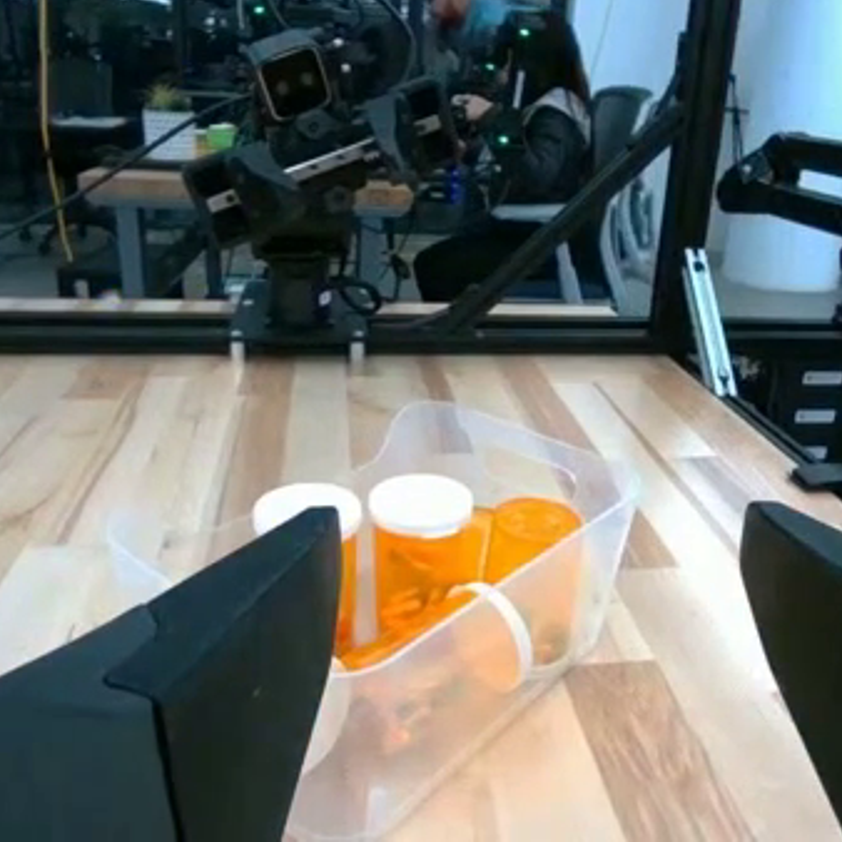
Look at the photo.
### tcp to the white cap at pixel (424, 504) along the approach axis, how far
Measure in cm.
22.7 centimetres

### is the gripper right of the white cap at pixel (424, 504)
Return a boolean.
True

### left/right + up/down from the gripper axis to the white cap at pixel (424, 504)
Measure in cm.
Left: 3.4 centimetres and down: 11.0 centimetres

